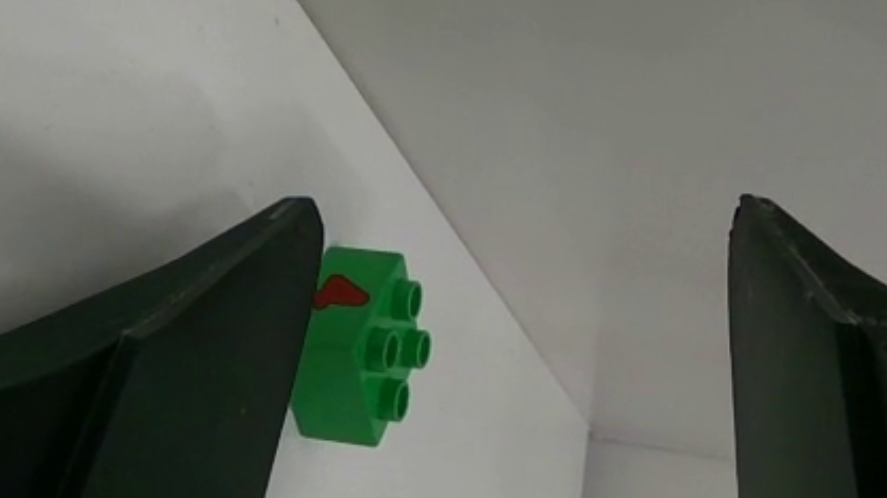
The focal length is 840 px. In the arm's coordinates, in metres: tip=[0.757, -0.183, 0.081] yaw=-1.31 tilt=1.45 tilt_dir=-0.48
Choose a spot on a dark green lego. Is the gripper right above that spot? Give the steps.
Dark green lego: pixel (366, 343)
Where the gripper would land: (231, 212)
Gap right in the picture ≈ 0.025 m
Gap up in the picture ≈ -0.031 m
Picture right, in the arm's axes = (cos(yaw), sin(yaw)) = (cos(-1.31), sin(-1.31)) = (0.258, -0.966)
Picture up, in the arm's axes = (-sin(yaw), cos(yaw)) = (0.966, 0.258)
Move = gap right · picture right + gap up · picture up = 0.025 · (0.258, -0.966) + (-0.031) · (0.966, 0.258) = (-0.023, -0.032) m
Goal = tip + move = (0.757, -0.183) + (-0.023, -0.032) = (0.734, -0.215) m
Distance to move = √((-0.023)² + (-0.032)²) = 0.039 m
Lined up (within 0.02 m)? 0.039 ≥ 0.02, so no
